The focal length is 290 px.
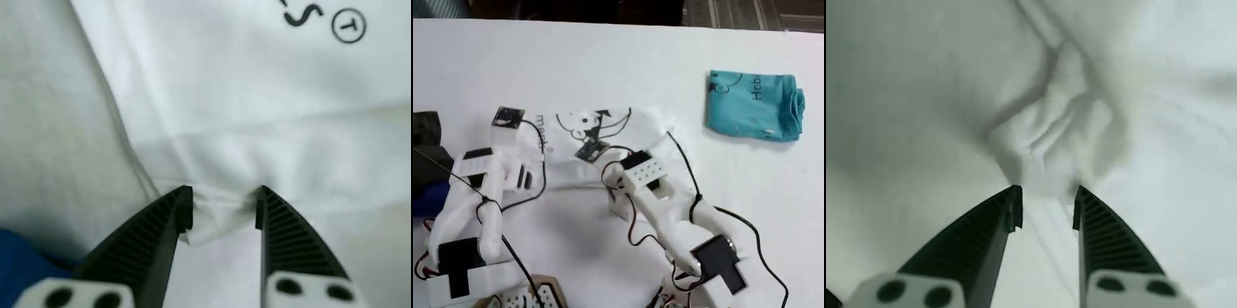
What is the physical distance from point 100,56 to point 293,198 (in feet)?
0.347

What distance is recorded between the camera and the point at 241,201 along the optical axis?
5.47 inches

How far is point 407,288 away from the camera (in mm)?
137

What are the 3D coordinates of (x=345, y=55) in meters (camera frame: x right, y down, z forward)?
(0.061, -0.039, 0.122)

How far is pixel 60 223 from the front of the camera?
0.448ft

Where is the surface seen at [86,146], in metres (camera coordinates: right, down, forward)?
(-0.048, -0.002, 0.125)

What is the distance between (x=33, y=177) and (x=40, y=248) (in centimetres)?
3.7

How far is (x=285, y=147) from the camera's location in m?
0.132

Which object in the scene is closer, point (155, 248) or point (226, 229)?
point (155, 248)

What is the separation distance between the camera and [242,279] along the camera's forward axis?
14.0cm

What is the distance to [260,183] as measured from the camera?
0.446 ft

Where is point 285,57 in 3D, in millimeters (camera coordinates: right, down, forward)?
(36, -39, 124)

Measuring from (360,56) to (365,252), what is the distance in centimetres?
8.6

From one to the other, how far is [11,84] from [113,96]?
0.041m

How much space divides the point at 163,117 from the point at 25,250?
0.267 feet

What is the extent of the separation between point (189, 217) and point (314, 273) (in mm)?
57

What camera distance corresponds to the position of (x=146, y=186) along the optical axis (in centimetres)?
13.2

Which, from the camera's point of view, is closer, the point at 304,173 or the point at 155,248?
the point at 155,248

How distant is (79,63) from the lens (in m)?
0.117

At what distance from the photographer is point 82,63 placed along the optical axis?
0.382ft

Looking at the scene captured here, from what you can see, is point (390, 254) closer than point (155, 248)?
No
